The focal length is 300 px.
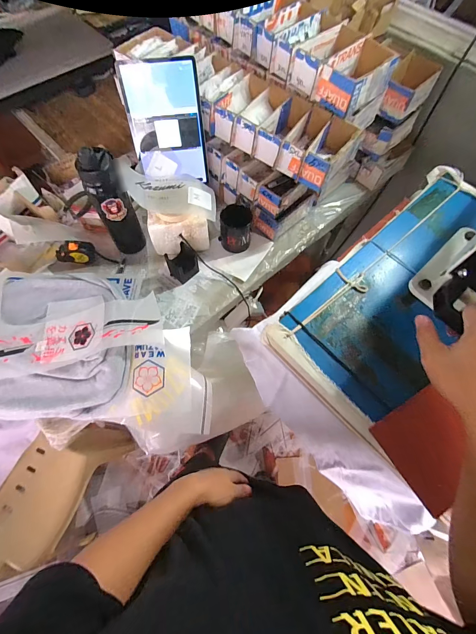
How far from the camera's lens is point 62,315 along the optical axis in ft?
1.897

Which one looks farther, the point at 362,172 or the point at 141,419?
the point at 362,172

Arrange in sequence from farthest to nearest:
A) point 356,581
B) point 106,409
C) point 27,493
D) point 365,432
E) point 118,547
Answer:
1. point 27,493
2. point 106,409
3. point 365,432
4. point 118,547
5. point 356,581

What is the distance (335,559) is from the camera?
285 millimetres

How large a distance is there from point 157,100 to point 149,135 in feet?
0.232

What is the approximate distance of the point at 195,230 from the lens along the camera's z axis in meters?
0.713

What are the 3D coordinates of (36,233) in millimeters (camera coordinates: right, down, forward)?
(-464, -193, 682)

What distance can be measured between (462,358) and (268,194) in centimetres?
54.4

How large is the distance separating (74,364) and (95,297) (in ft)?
0.441

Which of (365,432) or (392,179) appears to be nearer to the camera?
(365,432)

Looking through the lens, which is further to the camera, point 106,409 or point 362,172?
point 362,172

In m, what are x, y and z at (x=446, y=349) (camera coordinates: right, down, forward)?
(0.216, 0.033, 0.306)

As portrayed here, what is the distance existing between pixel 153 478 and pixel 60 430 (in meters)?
0.745

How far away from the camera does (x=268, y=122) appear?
2.228 feet

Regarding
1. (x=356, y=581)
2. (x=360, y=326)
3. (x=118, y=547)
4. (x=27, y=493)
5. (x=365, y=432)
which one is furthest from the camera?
(x=27, y=493)

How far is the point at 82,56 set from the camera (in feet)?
3.534

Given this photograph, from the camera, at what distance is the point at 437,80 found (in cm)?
76.9

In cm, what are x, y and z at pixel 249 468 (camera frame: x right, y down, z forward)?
(4.6, 63.0, 122.7)

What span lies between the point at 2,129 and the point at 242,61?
5.091ft

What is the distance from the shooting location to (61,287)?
600 mm

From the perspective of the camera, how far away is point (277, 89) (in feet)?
2.373

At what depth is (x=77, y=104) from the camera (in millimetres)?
1082

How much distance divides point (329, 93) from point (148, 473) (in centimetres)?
138.7
